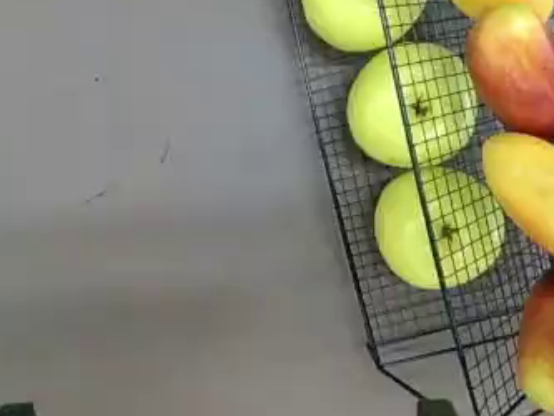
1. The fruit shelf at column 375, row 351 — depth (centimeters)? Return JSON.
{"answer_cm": 64.6}
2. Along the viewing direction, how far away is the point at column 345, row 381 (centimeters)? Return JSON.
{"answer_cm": 65.8}
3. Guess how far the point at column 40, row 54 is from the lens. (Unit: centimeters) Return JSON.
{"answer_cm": 61.3}
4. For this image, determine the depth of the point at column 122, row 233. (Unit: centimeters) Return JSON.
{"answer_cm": 63.4}
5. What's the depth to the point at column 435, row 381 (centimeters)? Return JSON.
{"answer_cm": 65.8}
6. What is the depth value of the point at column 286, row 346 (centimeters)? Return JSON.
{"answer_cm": 65.2}
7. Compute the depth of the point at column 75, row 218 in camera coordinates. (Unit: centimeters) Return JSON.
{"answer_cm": 63.1}
